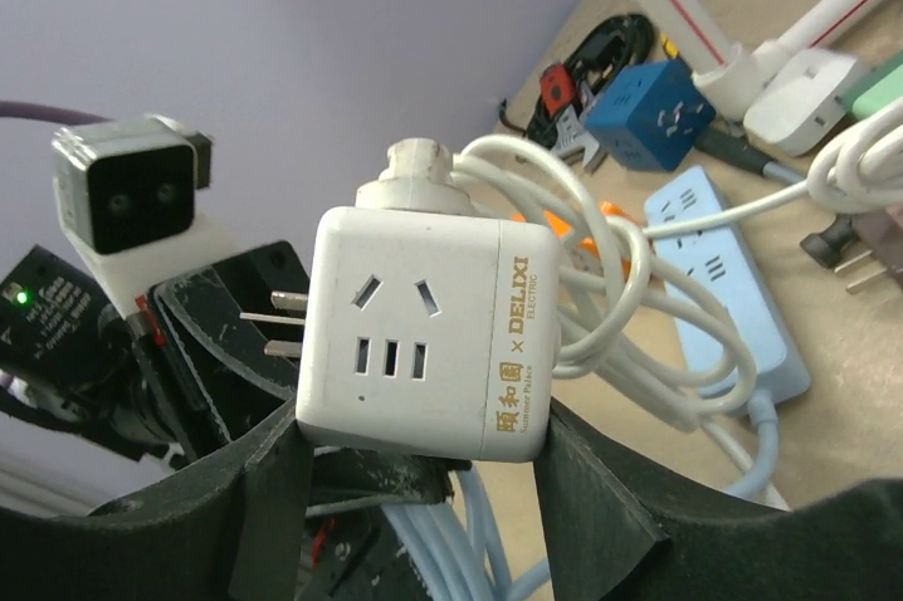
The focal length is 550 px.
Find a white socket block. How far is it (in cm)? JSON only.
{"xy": [430, 340], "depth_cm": 11.5}
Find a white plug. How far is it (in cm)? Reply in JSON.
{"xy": [796, 112], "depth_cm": 31.2}
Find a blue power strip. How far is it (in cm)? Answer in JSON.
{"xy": [708, 254], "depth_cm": 30.1}
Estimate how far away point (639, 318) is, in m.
0.357
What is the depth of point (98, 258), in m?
0.199
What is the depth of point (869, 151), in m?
0.209
